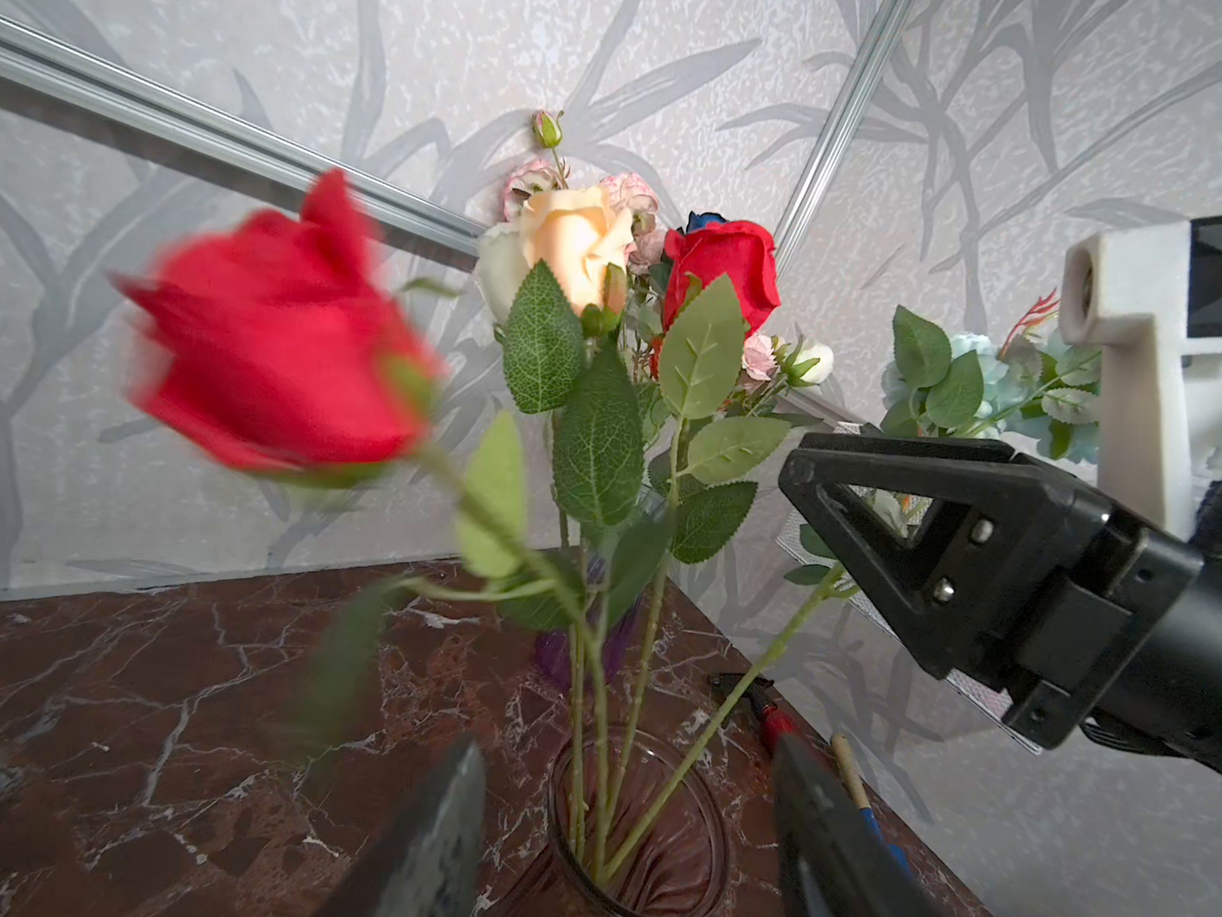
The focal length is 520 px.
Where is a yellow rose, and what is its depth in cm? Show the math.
Location: (574, 231)
Endpoints: (533, 194), (608, 266)
Size in the image = sqrt((608 - 533)^2 + (266 - 194)^2) = 104 px
Real size ≈ 4.0 cm
Depth = focal length * real size / size in the image = 520 * 4.0 / 104 = 20.0 cm
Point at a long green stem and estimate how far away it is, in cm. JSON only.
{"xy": [647, 822], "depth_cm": 28.0}
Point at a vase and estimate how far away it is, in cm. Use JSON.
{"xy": [667, 890], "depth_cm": 26.5}
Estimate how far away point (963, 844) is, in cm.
65.7
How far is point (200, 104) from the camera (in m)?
0.369
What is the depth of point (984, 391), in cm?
29.1
